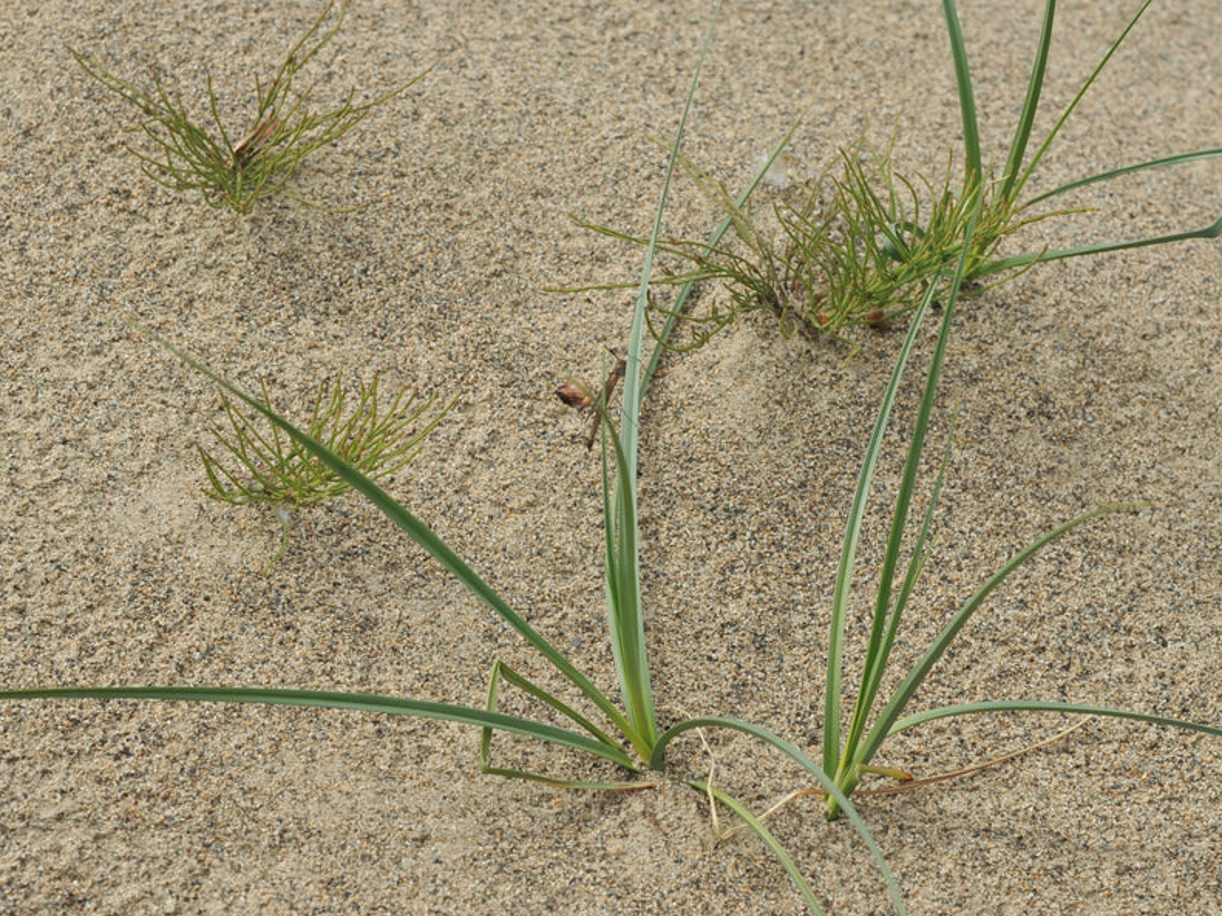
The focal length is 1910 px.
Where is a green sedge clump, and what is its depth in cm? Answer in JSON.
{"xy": [247, 144], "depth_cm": 69.4}
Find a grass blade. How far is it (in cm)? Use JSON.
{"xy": [1182, 726], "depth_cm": 54.3}
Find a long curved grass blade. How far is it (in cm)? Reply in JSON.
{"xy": [626, 461], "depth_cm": 56.9}
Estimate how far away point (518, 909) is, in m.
0.558
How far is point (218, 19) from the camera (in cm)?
76.5
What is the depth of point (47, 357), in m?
0.657
